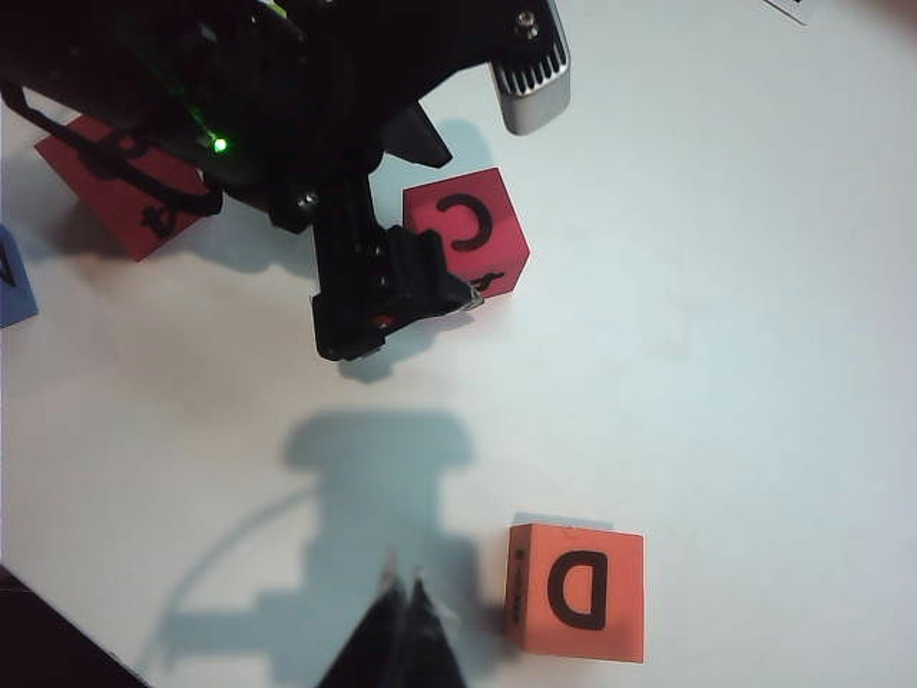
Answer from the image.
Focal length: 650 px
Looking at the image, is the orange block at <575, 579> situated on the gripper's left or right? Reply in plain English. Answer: In the photo, the orange block at <575, 579> is found to the right of the gripper.
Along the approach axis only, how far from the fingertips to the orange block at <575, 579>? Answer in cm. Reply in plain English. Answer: The forward distance from the fingertips along the gripper's axis to the orange block at <575, 579> is 12 cm.
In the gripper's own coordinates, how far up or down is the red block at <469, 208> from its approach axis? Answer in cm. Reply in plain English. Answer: In the gripper frame, the vertical correction needed to align with the red block at <469, 208> is 3 cm down.
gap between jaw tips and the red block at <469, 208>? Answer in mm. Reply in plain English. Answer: Straight-line range from the fingertips to the red block at <469, 208>: 251 mm.
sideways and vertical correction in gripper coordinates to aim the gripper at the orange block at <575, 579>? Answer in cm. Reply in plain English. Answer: Aligning the claw with the orange block at <575, 579> in the tool frame takes 5 cm right and 15 cm down.
